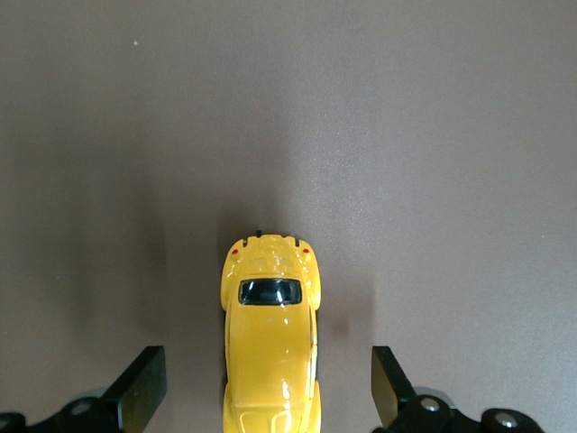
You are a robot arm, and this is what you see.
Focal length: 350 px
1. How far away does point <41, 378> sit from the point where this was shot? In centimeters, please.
17.7
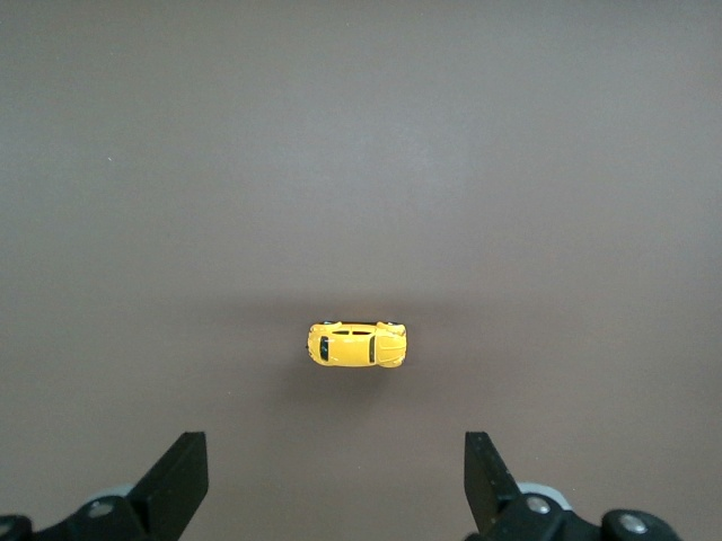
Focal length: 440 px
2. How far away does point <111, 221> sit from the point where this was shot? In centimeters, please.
47.2
